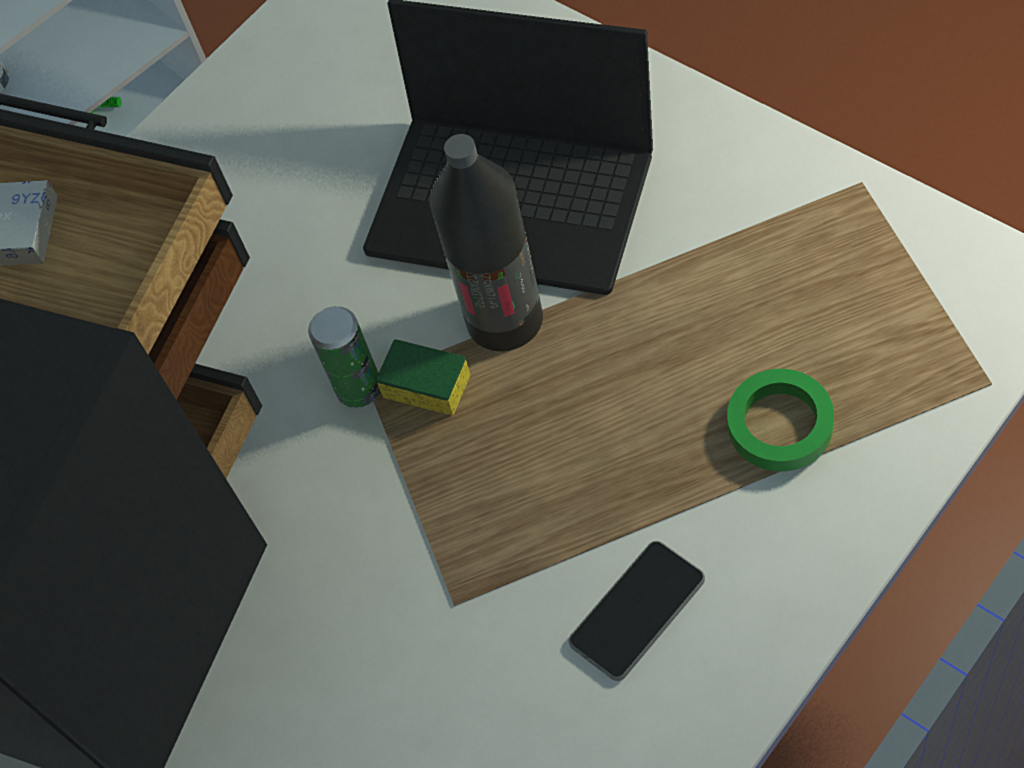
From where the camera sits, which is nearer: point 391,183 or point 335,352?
point 335,352

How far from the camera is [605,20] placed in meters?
2.997

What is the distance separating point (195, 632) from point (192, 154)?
47.8 centimetres

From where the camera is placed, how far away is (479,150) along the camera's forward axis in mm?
1976

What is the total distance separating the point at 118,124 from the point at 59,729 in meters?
1.773

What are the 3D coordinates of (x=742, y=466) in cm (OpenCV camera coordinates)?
(24.1, 8.6, 173.2)

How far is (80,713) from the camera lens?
1467mm

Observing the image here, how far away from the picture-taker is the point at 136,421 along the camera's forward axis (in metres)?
1.438

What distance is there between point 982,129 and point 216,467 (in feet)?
5.434

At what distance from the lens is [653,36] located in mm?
2963

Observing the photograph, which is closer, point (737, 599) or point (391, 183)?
point (737, 599)

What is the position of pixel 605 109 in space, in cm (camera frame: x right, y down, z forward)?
(10.8, -31.6, 190.4)

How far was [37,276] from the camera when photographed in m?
1.545

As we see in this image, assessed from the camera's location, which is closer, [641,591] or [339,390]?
[641,591]

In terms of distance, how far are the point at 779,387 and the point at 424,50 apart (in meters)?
0.570

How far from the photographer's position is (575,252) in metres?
1.883

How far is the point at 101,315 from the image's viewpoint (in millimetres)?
1512

